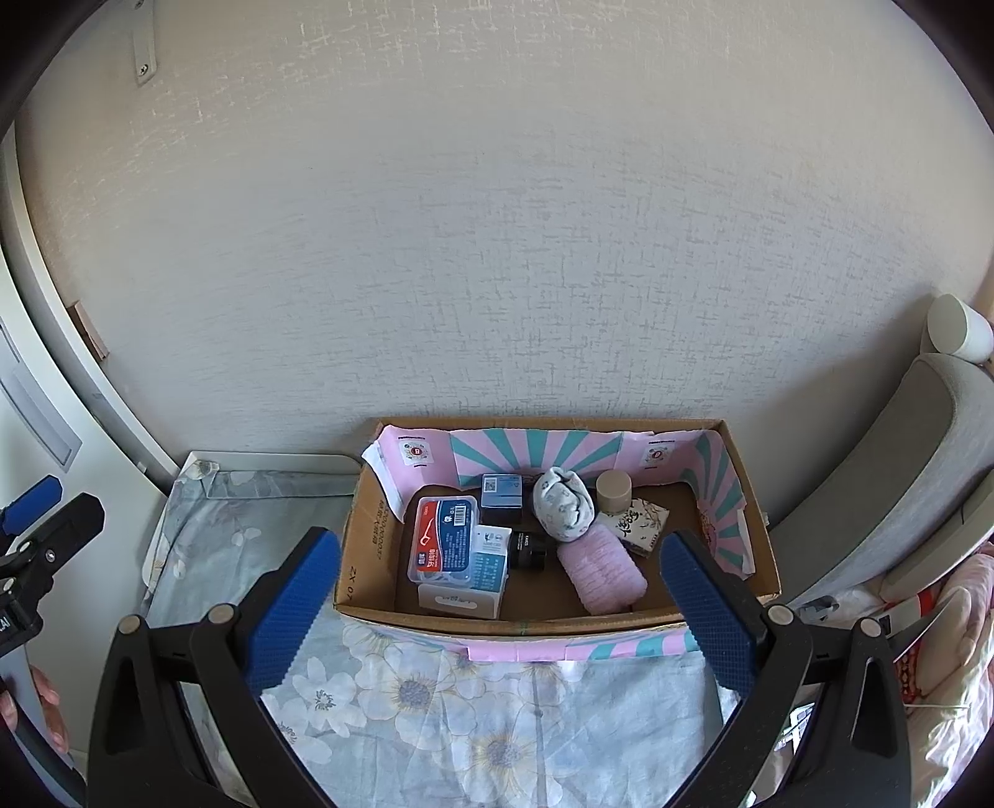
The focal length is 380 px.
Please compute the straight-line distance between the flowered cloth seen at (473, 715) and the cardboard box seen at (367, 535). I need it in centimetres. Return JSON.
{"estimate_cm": 16.3}
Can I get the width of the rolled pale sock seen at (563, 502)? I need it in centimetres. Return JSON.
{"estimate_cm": 4.7}
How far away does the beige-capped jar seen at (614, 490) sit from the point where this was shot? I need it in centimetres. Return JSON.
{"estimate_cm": 30.4}
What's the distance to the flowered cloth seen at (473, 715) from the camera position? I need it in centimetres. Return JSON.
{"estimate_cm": 22.1}
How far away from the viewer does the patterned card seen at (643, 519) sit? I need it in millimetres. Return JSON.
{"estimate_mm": 301}
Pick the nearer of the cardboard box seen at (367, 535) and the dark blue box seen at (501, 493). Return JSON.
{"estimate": "cardboard box"}
